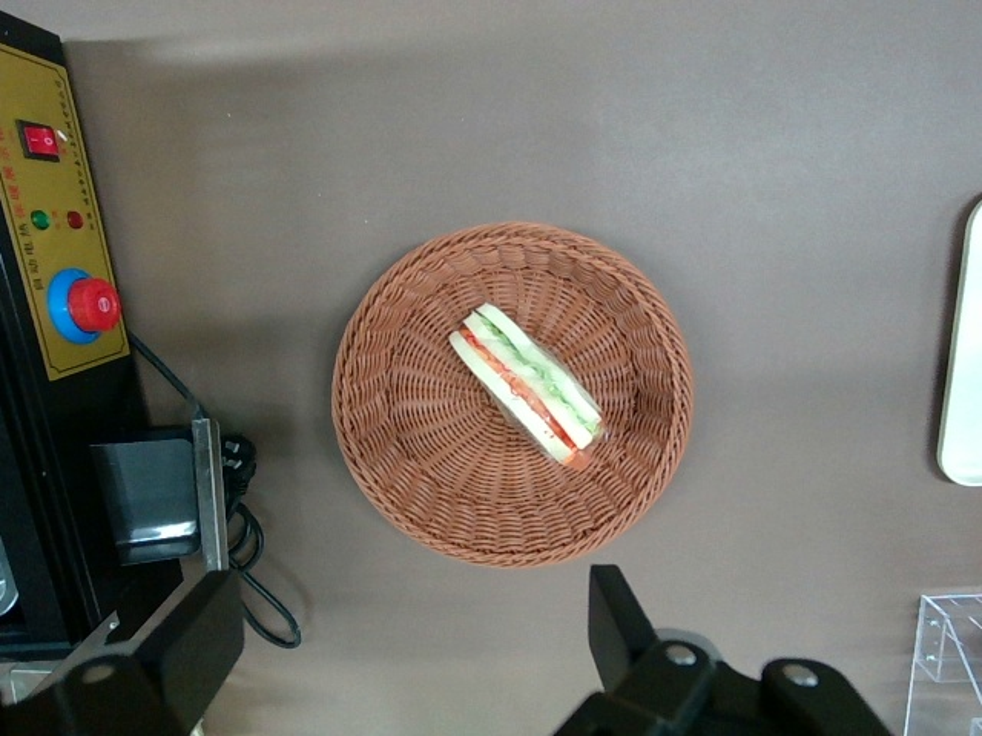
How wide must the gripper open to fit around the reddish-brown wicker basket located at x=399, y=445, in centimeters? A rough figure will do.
Somewhere near 29 centimeters.

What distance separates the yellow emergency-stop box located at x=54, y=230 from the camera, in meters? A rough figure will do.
It's roughly 0.44 meters from the lens.

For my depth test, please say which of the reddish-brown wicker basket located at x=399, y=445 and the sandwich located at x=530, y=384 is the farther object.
That's the reddish-brown wicker basket.

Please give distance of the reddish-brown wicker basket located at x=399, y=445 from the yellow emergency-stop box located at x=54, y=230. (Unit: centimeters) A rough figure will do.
Estimated: 31 centimeters.

